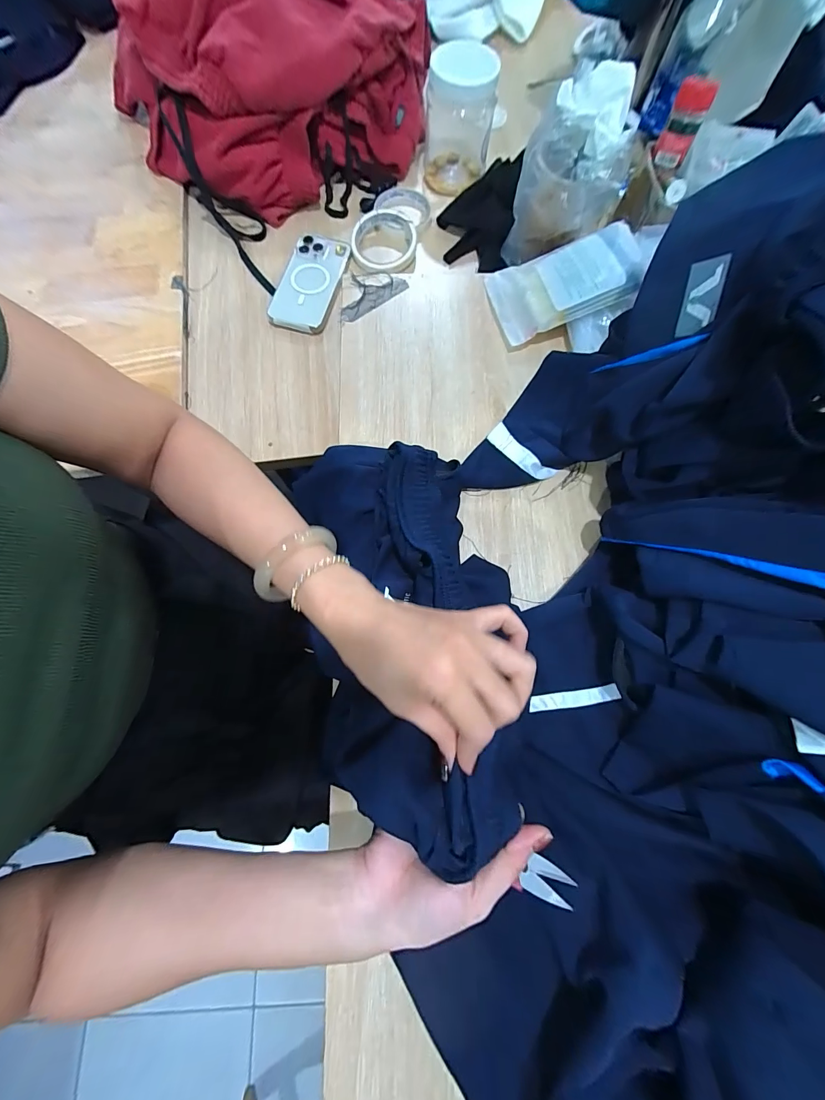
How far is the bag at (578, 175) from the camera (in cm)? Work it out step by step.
Edges: (595, 63), (551, 251)
Actual size parallel to the image plane: about 22.2 cm
Apparent size = sqrt((595 - 551)^2 + (251 - 63)^2) = 193 px
Focal length: about 370 px
Distance = focal length * actual size / apparent size = 370 * 22.2 / 193 = 42.6 cm
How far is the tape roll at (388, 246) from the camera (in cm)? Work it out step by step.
Edges: (350, 242), (417, 242)
Actual size parallel to the image plane: about 9.9 cm
Apparent size = 417 - 350 = 67 px
Distance = focal length * actual size / apparent size = 370 * 9.9 / 67 = 54.7 cm
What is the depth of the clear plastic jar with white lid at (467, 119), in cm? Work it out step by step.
Edges: (467, 40), (449, 196)
Actual size parallel to the image plane: about 22.8 cm
Apparent size = sqrt((467 - 449)^2 + (196 - 40)^2) = 157 px
Distance = focal length * actual size / apparent size = 370 * 22.8 / 157 = 53.7 cm
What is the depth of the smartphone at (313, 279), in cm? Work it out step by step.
Edges: (326, 237), (291, 330)
Actual size parallel to the image plane: about 14.1 cm
Apparent size = sqrt((326 - 291)^2 + (330 - 237)^2) = 99 px
Distance = focal length * actual size / apparent size = 370 * 14.1 / 99 = 52.7 cm
